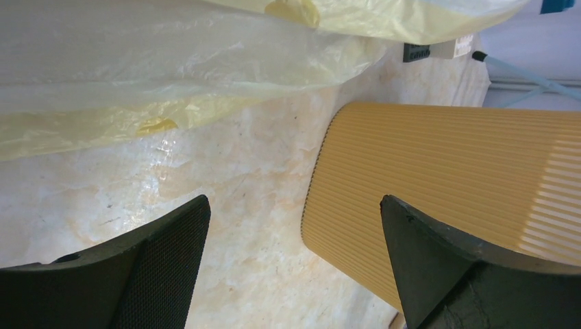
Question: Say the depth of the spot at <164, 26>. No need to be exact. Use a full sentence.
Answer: Measured from the camera, the spot at <164, 26> is 7 in away.

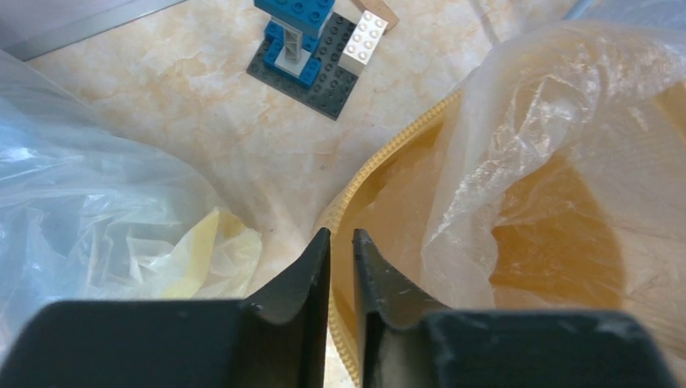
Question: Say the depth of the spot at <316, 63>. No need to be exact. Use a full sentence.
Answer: Measured from the camera, the spot at <316, 63> is 18 in away.

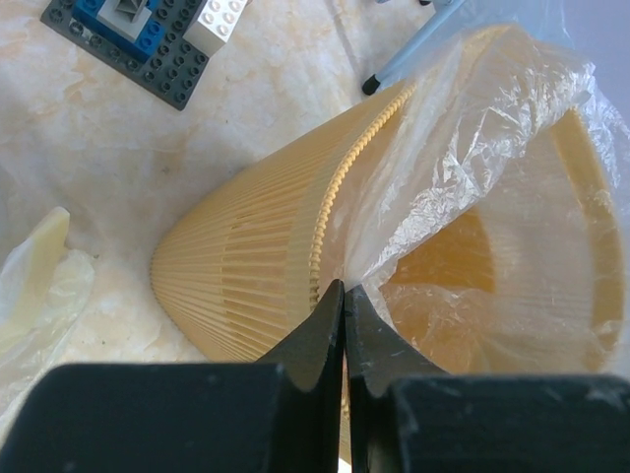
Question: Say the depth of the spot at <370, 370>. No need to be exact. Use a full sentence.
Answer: Measured from the camera, the spot at <370, 370> is 3 in away.

